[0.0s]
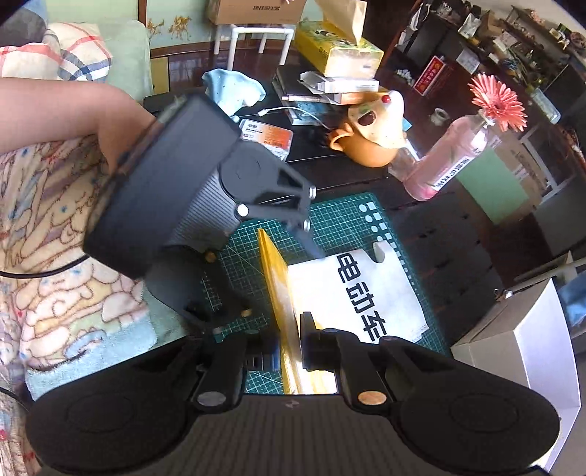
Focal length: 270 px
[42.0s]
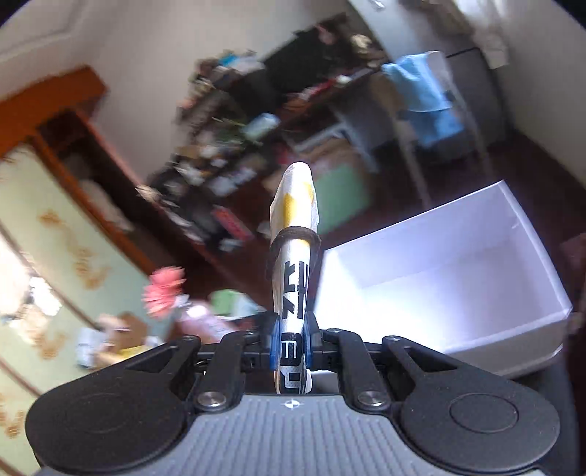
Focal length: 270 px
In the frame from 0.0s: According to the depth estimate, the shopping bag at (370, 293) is 34.5 cm from the camera.
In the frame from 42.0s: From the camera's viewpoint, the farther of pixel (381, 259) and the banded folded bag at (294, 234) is pixel (381, 259).
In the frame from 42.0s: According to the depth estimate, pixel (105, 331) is 137.1 cm from the camera.
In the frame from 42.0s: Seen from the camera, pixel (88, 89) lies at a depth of 167.7 cm.
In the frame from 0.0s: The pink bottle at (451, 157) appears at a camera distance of 35.0 cm.
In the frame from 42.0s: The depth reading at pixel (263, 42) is 151.7 cm.
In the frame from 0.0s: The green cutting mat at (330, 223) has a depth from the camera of 37.2 cm.
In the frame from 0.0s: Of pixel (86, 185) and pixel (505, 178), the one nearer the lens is pixel (86, 185).
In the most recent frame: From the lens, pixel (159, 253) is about 268.1 cm away.
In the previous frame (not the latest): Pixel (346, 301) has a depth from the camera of 33.0 cm.
